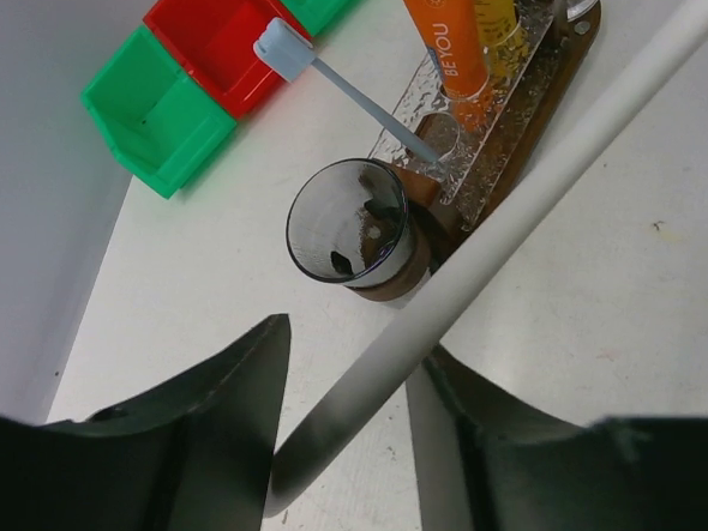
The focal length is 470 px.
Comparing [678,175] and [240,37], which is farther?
[240,37]

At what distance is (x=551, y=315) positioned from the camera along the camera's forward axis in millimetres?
351

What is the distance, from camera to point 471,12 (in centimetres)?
27.0

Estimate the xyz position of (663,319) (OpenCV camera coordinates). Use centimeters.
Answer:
(21.3, 3.7, 31.9)

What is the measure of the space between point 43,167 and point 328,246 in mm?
432

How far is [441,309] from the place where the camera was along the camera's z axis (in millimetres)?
114

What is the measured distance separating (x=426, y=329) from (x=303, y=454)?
43 mm

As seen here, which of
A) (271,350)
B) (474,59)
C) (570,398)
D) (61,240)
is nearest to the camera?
(271,350)

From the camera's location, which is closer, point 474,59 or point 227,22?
point 474,59

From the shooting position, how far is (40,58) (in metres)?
0.546

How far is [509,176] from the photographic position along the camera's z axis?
1.201 feet

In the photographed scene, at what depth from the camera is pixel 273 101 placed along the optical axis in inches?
21.44

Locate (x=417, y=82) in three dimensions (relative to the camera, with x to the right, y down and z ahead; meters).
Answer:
(0.046, -0.134, 0.347)

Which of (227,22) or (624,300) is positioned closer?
(624,300)

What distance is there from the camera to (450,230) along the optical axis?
345mm

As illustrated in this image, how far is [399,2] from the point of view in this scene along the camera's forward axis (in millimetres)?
502

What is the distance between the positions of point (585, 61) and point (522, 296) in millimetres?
208

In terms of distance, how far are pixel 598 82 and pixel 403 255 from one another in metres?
0.241

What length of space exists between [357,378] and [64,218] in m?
0.611

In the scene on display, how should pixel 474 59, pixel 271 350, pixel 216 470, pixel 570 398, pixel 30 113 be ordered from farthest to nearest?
pixel 30 113, pixel 570 398, pixel 474 59, pixel 271 350, pixel 216 470

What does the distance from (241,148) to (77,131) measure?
0.739 ft

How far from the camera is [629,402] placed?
1.029 feet

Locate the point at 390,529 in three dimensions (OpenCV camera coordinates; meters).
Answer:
(0.028, 0.204, 0.358)
